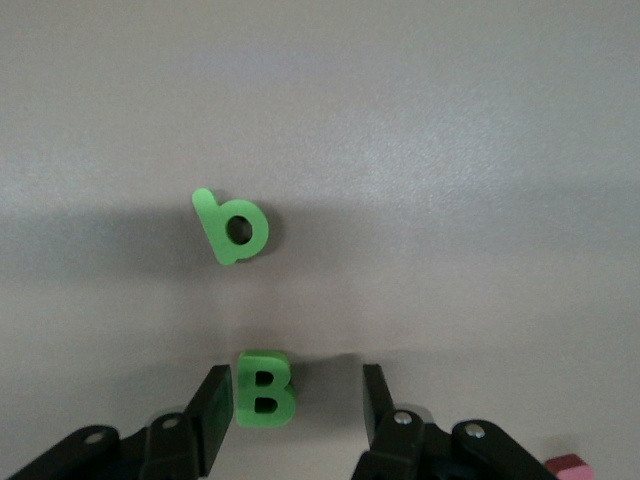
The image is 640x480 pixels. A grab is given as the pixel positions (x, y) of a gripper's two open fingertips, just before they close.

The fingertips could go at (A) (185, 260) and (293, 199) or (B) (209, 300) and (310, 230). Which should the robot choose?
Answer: A

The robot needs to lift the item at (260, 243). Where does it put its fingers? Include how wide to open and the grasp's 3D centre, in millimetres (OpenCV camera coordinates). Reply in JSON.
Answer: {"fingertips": [[181, 239], [289, 199]], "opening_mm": 47, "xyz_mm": [-35, -9, 158]}

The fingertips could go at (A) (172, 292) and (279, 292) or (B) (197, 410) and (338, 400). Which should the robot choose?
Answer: B

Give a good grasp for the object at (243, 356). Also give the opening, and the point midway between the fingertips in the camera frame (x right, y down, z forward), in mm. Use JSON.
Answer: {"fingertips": [[215, 385], [320, 385]], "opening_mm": 45, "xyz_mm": [-23, 62, 166]}

